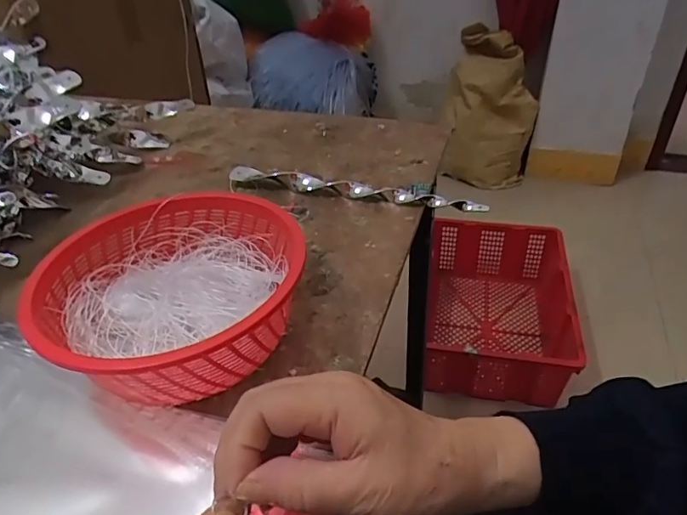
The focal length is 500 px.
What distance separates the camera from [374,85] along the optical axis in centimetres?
196.7

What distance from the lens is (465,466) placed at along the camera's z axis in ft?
0.766

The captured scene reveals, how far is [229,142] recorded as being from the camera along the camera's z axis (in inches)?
26.67

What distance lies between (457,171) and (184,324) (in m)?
1.672

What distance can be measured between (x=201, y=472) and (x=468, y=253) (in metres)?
1.225

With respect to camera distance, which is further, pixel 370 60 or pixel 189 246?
pixel 370 60

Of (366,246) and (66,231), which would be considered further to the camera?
(66,231)

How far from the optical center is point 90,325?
0.359m

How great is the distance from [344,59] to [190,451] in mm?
1662

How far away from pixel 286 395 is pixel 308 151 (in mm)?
450

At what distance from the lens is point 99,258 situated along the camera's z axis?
0.394m

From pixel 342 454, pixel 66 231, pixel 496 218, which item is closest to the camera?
pixel 342 454

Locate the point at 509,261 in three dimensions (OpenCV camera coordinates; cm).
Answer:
(49.3, 1.1, 145.8)

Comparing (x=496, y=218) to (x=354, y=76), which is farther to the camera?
(x=496, y=218)

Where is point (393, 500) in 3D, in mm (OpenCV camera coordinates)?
(22, 107, 219)

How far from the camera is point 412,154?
611 mm

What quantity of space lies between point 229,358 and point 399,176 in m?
0.336

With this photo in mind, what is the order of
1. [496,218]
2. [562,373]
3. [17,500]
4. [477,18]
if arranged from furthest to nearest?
1. [496,218]
2. [477,18]
3. [562,373]
4. [17,500]

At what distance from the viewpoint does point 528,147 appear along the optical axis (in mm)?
1915

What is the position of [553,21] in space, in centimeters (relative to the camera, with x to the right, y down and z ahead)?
(72.4, -81.2, 168.8)

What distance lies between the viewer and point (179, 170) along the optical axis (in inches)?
24.42

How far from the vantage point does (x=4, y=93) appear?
0.551 meters

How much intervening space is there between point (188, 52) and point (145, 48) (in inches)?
3.67
